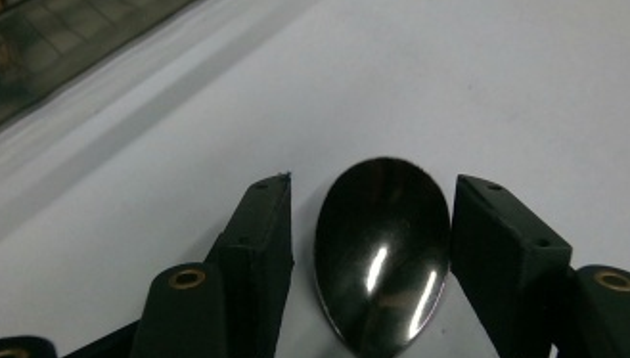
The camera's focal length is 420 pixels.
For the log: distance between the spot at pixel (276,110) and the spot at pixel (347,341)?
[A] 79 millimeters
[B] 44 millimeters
[A] 79 millimeters
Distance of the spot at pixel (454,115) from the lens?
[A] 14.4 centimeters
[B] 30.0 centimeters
[A] 14.4 centimeters
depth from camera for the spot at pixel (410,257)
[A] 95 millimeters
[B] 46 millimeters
[A] 95 millimeters
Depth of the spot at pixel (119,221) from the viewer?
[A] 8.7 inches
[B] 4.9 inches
[B] 4.9 inches
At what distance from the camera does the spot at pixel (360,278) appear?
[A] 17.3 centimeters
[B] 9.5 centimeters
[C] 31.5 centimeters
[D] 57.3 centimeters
[B] 9.5 centimeters
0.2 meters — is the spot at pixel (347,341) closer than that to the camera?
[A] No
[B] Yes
[B] Yes
